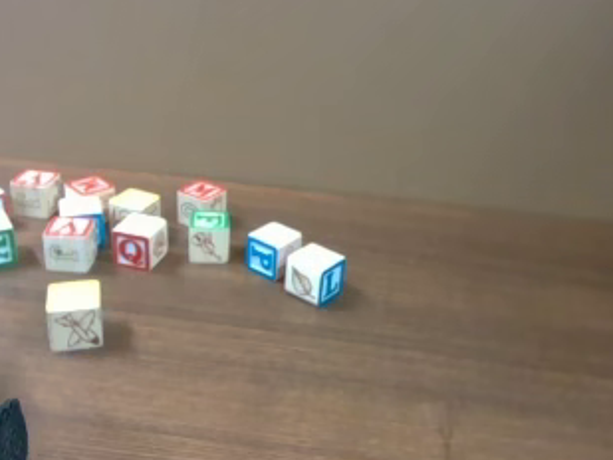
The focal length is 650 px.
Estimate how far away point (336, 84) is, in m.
0.598
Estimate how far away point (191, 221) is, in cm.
49.2
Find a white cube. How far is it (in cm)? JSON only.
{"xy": [274, 238], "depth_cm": 47.9}
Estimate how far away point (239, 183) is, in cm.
63.7
